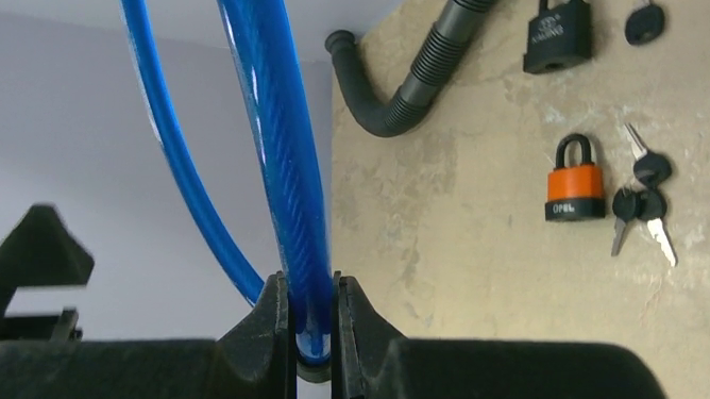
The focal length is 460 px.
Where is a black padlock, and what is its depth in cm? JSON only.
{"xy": [560, 33], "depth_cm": 37.9}
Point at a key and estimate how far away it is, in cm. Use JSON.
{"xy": [644, 26], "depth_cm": 33.3}
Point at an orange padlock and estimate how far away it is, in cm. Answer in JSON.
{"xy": [575, 198], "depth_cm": 36.1}
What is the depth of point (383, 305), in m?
0.689
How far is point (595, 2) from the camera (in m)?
0.378
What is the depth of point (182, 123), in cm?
85.8
